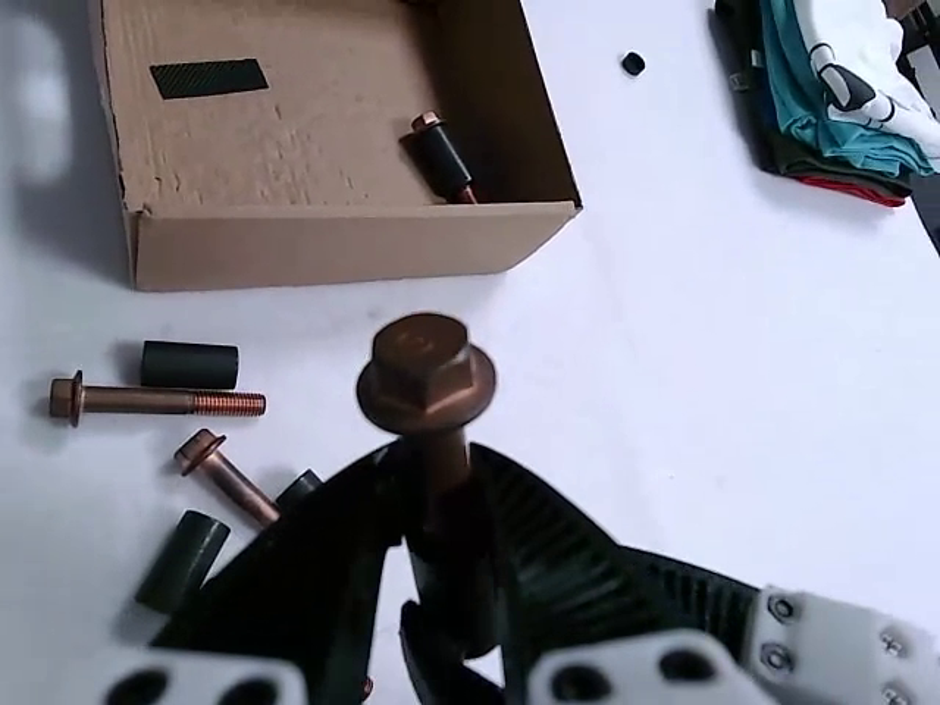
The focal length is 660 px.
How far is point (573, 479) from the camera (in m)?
0.335
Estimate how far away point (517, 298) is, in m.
0.359
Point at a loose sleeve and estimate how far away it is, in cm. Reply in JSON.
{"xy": [190, 364], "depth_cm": 25.4}
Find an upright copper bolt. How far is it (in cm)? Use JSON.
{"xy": [428, 379], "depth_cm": 10.6}
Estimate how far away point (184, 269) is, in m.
0.256
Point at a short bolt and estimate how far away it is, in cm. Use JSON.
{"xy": [229, 472], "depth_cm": 25.2}
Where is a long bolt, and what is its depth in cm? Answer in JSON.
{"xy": [154, 400], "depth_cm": 24.8}
